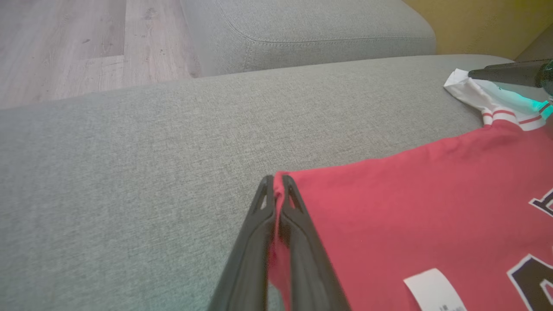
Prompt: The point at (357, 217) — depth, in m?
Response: 0.136 m

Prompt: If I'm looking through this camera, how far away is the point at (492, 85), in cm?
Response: 22.3 cm

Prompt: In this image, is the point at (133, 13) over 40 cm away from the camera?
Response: yes

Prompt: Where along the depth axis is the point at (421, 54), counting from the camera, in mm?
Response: 501 mm

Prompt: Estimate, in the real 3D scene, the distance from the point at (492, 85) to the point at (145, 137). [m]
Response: 0.354 m

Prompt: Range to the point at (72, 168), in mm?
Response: 141 mm

